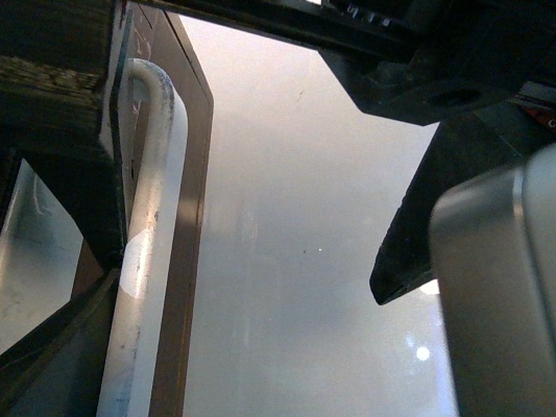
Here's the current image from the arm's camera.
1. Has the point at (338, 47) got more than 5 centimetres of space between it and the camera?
Yep
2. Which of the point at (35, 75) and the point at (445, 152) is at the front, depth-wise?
point at (35, 75)
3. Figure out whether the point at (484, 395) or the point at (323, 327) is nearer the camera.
point at (484, 395)
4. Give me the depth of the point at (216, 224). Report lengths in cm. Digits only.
28.4
